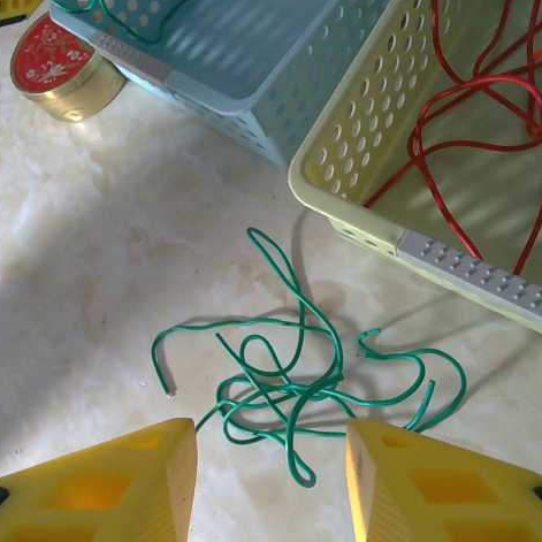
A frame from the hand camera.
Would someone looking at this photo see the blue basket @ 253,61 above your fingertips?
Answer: yes
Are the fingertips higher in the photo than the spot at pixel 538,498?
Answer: yes
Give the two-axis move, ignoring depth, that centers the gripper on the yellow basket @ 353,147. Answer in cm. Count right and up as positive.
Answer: (+4.8, +2.4)
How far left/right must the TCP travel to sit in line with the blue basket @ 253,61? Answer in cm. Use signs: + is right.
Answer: -1.1
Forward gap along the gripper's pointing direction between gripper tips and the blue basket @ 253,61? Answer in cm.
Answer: 32.3
